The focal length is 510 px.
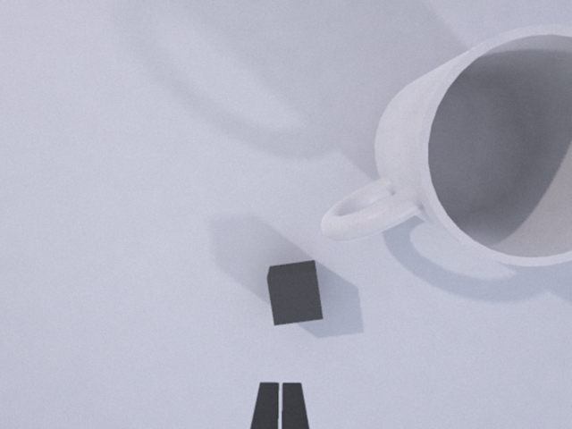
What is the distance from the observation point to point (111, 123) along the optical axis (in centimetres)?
25.9

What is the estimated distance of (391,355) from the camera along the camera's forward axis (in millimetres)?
272

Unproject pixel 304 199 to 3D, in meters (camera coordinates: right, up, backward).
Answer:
(0.009, 0.008, -0.262)

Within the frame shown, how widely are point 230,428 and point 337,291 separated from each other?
0.097 metres

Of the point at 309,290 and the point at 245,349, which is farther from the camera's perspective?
the point at 245,349

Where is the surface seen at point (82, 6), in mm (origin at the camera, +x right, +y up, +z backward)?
(-100, 102, -251)

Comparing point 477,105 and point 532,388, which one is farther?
point 532,388

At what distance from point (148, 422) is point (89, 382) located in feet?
0.128

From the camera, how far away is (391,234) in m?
0.263

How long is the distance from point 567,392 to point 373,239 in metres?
0.134

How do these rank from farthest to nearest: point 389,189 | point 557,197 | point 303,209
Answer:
point 303,209, point 389,189, point 557,197

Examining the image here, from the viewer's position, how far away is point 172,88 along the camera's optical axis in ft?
0.839

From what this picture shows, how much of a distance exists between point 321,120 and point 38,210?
0.154 m

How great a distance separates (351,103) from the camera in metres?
0.254

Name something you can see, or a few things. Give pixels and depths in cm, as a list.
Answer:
- block (294, 292): 24.4 cm
- mug (478, 153): 25.2 cm

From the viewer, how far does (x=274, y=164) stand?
0.259 metres

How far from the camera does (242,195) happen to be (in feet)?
0.860

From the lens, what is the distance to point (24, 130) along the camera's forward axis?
26.0 centimetres
